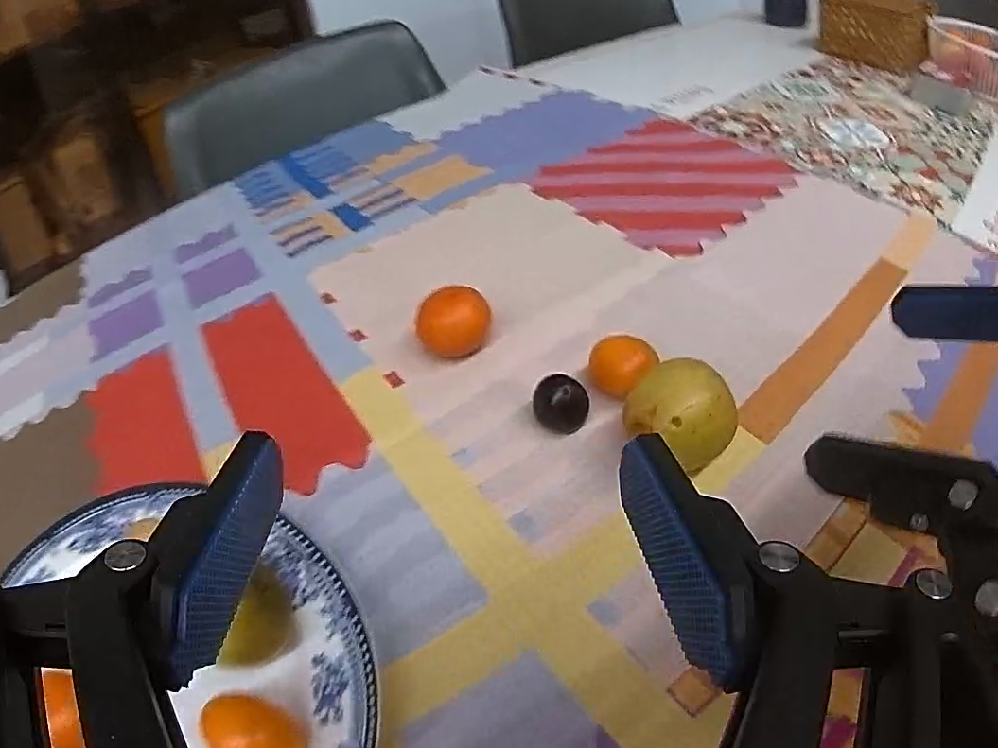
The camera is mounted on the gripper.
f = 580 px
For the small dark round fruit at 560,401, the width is 3 cm.
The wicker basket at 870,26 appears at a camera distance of 61 cm.
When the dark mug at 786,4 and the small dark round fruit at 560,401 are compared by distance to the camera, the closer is the small dark round fruit.
